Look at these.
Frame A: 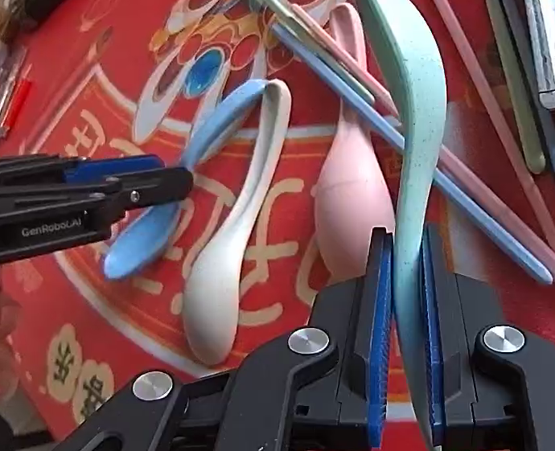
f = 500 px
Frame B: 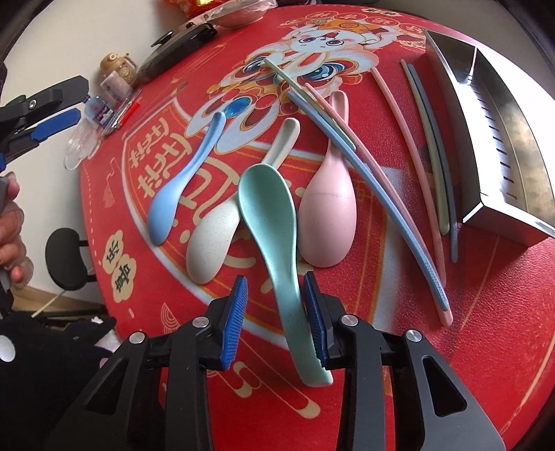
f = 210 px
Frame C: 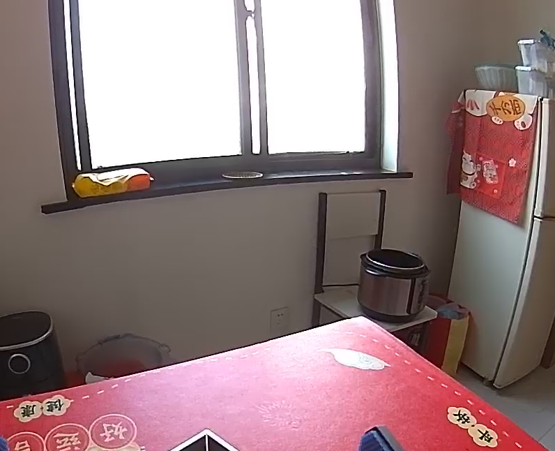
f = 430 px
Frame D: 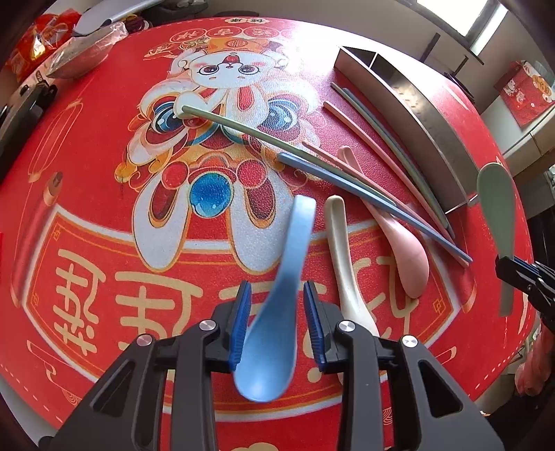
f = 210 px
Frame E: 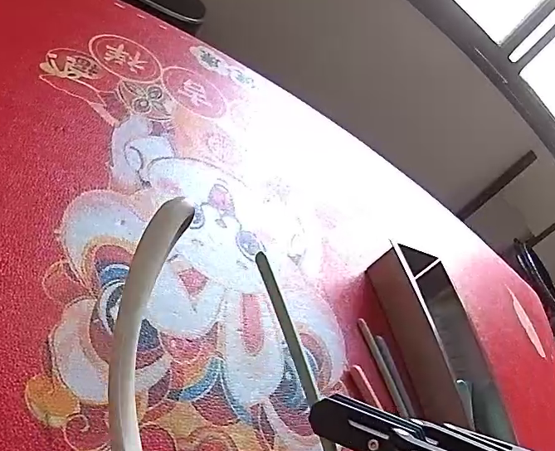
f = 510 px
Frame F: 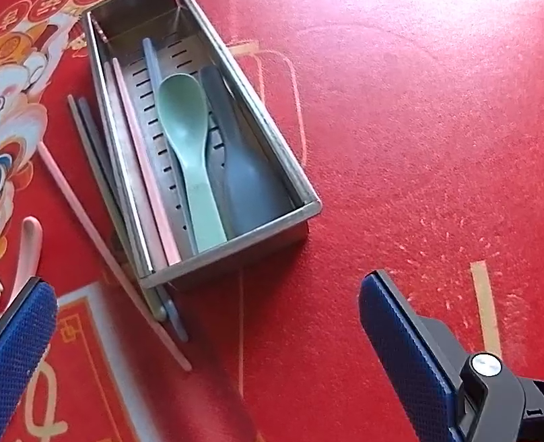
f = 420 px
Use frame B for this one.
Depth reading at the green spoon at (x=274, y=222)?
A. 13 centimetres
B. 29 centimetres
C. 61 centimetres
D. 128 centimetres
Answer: A
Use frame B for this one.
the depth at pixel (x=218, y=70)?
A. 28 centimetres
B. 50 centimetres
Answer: A
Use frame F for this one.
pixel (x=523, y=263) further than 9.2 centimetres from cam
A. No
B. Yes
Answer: B
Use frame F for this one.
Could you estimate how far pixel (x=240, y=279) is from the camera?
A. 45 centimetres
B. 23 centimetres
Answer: B
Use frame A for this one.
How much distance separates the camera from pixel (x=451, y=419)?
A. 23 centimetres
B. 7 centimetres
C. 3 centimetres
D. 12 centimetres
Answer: B
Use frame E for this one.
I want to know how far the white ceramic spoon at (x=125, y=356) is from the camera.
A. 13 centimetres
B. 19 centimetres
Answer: A
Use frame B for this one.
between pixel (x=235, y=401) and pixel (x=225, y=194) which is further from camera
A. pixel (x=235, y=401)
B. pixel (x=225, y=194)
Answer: B
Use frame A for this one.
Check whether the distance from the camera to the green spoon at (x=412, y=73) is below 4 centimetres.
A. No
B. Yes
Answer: A
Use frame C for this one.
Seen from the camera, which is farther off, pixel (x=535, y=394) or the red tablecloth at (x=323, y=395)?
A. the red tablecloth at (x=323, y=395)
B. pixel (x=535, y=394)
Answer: B
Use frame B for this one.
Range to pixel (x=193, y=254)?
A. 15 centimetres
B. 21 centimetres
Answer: A
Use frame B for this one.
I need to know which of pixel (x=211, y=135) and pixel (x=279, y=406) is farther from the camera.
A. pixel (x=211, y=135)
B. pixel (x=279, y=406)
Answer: A
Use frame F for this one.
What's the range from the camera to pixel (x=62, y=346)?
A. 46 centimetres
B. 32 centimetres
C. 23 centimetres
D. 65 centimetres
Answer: C
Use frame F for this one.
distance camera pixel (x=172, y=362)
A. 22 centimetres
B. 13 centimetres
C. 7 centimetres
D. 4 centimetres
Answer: A
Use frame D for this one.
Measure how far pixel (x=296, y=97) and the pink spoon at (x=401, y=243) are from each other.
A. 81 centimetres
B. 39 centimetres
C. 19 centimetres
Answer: C
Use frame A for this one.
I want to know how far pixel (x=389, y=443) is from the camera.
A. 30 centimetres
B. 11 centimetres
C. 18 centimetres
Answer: C
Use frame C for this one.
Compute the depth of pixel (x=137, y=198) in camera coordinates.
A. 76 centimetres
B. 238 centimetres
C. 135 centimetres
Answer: C
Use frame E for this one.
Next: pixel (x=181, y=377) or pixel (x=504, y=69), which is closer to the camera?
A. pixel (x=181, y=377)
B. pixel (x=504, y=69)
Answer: A
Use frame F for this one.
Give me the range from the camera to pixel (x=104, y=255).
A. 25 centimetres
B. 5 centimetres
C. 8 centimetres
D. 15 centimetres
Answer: A
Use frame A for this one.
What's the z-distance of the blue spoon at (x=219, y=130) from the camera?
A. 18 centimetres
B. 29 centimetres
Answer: B
